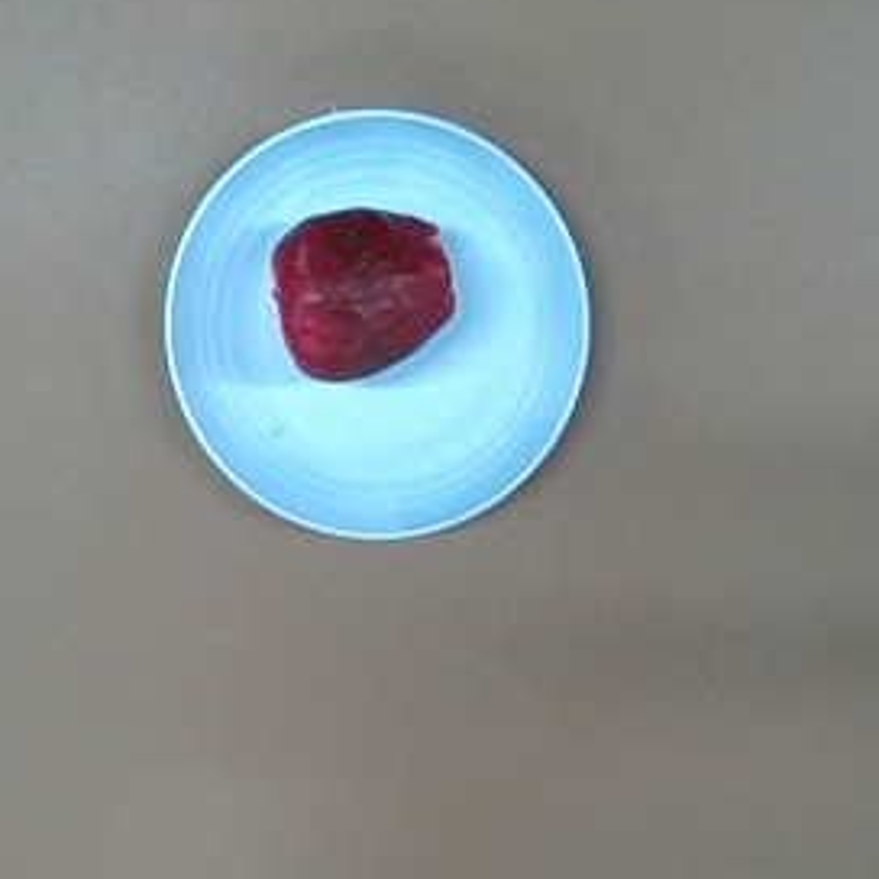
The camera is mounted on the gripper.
the blue plate camera depth	61.7 cm.
width of the blue plate	19.9 cm.
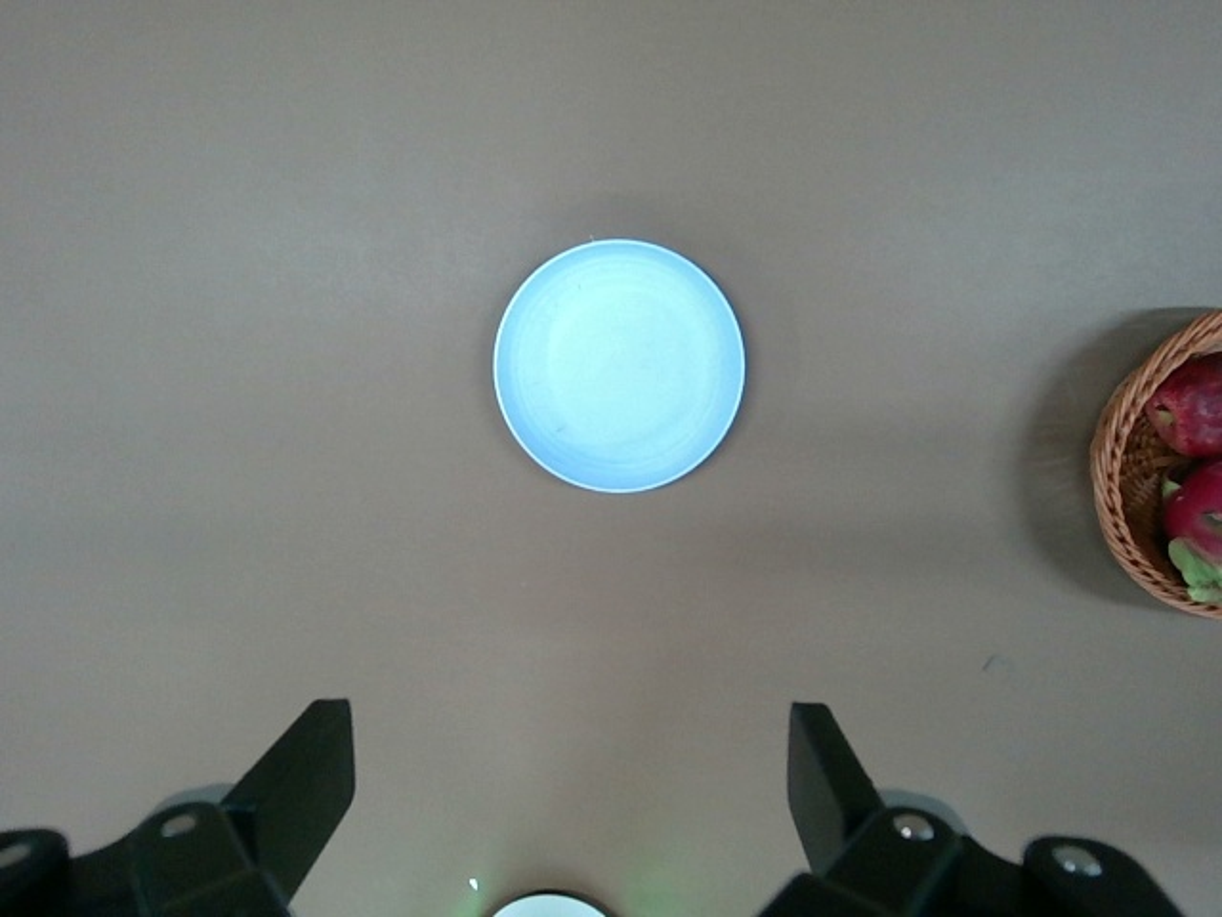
the apple at [1186, 405] camera depth	52.8 cm.
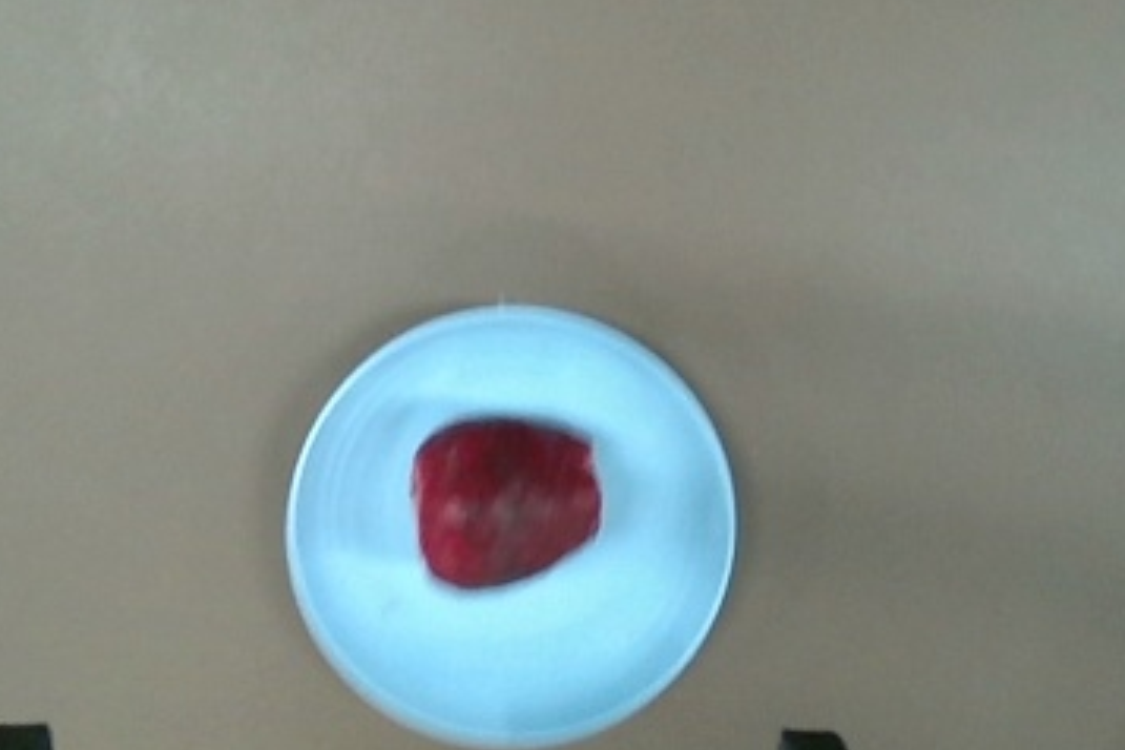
the blue plate camera depth	56.7 cm.
